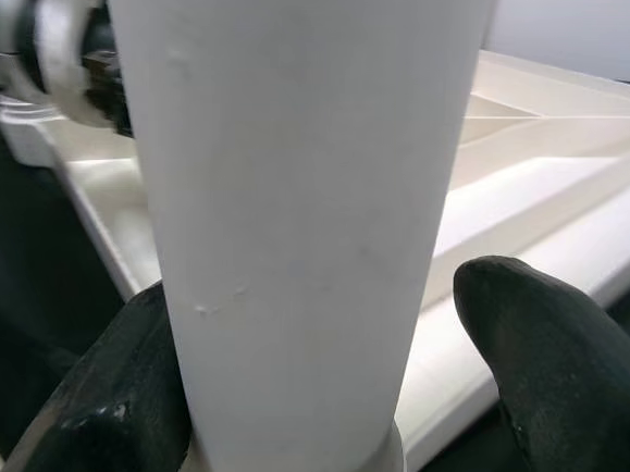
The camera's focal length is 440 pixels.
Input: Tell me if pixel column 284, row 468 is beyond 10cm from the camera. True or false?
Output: False
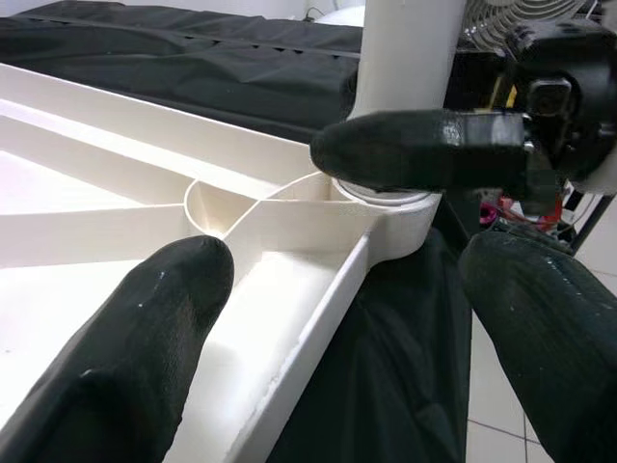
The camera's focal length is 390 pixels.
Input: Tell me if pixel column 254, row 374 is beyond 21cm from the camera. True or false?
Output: False
